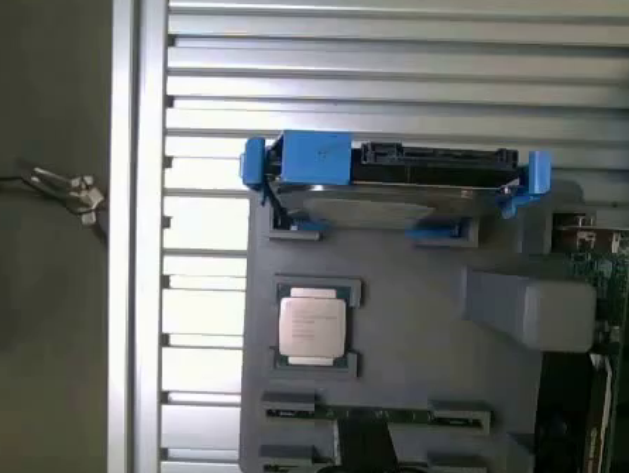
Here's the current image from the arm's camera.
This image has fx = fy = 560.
I wonder if the surface at (20, 276) is further away from the camera than the surface at (167, 369).

Yes

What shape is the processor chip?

It is roughly rectangular and flat, with small tabs at its top and bottom.

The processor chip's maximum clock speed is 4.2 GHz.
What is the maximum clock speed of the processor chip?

Its maximum clock speed is 4.2 GHz.

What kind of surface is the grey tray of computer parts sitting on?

It sits on a silvery surface made of long parallel slats or grooves.

Estimate the real-world distance between the surface at (20, 276) and the cpu at (315, 322). (Unit: centimeters)

106.3 cm

How far does the camera sit from the cpu at (315, 322)? (Unit: centimeters)

34.9 cm

Say the depth of the surface at (220, 223). (Unit: centimeters)

37.4 cm

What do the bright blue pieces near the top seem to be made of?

They seem to be made of plastic.

